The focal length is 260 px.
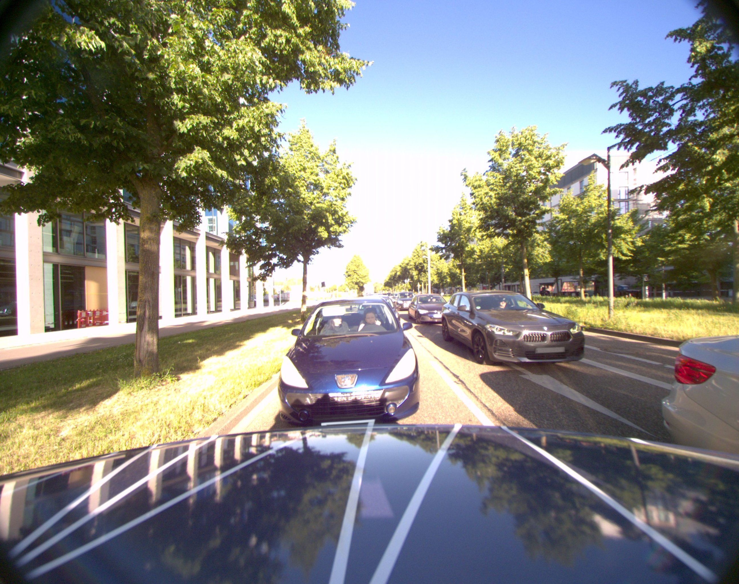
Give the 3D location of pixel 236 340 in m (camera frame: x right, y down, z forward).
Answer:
(-4.98, 1.70, 9.61)

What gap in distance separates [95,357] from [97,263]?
38.5ft

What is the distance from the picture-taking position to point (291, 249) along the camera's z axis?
15589mm

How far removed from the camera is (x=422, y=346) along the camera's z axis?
26.1 feet

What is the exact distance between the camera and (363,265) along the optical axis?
5380 cm

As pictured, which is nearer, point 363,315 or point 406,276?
point 363,315

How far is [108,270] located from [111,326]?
3999 millimetres

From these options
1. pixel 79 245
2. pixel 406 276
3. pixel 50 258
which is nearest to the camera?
pixel 50 258

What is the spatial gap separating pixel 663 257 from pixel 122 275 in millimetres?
44983

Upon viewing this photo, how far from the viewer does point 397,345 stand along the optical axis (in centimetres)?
357

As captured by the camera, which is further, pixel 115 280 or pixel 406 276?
pixel 406 276

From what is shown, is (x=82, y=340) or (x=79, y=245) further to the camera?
(x=79, y=245)

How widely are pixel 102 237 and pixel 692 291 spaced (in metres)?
76.0

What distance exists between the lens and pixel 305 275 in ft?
47.6

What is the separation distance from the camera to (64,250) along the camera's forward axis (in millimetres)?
14385

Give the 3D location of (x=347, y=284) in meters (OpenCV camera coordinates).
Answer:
(-4.93, -2.10, 54.03)

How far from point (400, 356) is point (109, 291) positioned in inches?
747

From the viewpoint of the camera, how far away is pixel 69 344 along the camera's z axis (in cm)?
960

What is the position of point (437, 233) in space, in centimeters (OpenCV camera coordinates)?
(618, -572, 2425)

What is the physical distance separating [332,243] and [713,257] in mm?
31483

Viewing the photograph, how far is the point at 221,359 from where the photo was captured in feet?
22.2

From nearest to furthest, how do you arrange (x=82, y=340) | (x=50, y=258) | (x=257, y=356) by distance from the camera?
(x=257, y=356) → (x=82, y=340) → (x=50, y=258)

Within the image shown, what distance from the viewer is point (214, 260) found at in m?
29.7
